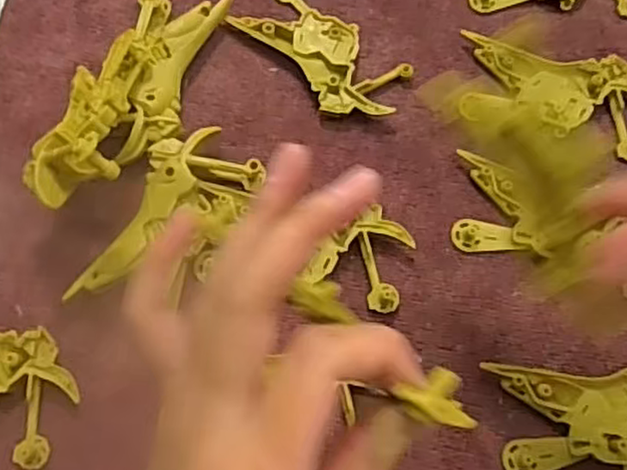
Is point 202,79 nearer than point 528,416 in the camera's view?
No

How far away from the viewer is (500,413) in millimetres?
322

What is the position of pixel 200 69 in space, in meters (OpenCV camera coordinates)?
(-0.061, -0.090, 0.363)

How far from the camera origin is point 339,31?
1.194 ft

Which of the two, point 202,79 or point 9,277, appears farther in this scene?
point 202,79

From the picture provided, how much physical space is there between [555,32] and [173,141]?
0.722ft

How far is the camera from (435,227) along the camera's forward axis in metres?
0.346

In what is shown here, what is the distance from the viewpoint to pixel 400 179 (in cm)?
35.3

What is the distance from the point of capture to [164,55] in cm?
34.4

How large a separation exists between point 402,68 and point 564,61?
8.9 centimetres

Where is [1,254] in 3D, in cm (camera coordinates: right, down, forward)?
(-15.1, 0.9, 32.8)

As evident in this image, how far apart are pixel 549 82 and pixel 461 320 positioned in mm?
137

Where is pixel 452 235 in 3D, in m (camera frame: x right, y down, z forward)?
(0.069, 0.000, 0.345)

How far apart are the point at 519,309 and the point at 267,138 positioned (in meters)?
0.149

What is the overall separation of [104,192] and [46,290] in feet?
0.177

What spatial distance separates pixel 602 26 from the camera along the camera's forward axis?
384mm

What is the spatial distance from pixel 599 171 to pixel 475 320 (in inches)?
5.22

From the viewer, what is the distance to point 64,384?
11.89 inches

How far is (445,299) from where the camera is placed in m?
0.338

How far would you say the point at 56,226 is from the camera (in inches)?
13.08

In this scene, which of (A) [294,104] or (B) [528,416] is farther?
(A) [294,104]
